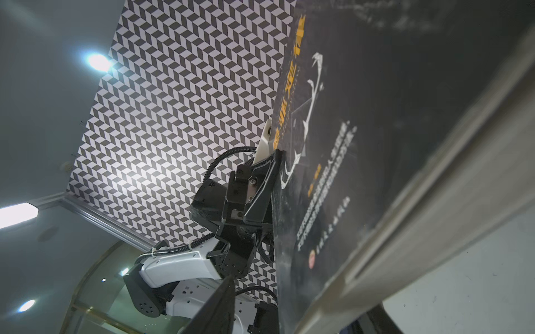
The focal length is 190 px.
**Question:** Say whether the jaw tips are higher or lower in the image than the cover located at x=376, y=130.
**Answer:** The jaw tips are lower in the image.

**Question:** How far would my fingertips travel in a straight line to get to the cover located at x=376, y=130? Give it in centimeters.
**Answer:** I'd put it at 8.2 centimeters.

